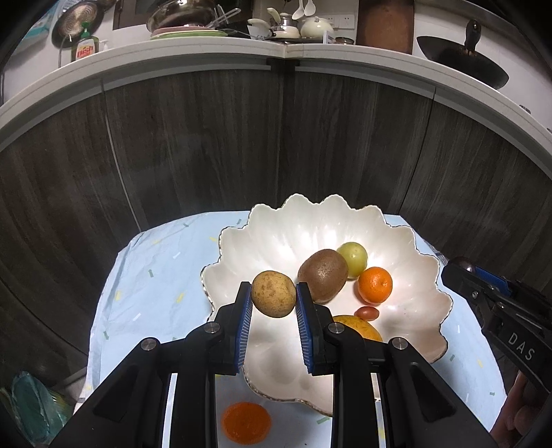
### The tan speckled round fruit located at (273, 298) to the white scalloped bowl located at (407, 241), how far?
9.8 inches.

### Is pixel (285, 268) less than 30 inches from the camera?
Yes.

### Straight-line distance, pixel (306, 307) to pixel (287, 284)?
0.9 inches.

